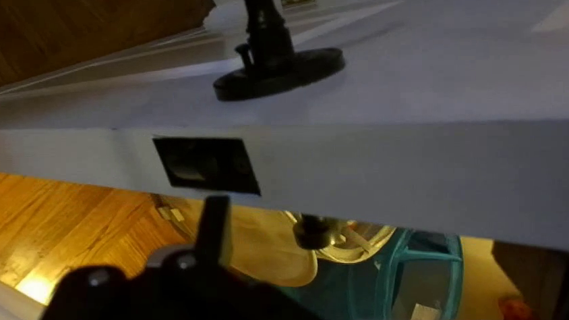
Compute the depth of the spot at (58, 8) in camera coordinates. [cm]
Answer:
107.9 centimeters.
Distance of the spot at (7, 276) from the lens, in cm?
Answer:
100.3 centimeters.
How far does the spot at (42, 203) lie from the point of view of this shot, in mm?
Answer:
1055 millimeters.
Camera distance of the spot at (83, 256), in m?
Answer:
1.129 meters.
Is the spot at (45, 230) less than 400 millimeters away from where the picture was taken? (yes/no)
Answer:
No.
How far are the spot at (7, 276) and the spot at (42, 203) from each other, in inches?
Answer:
6.4 inches.
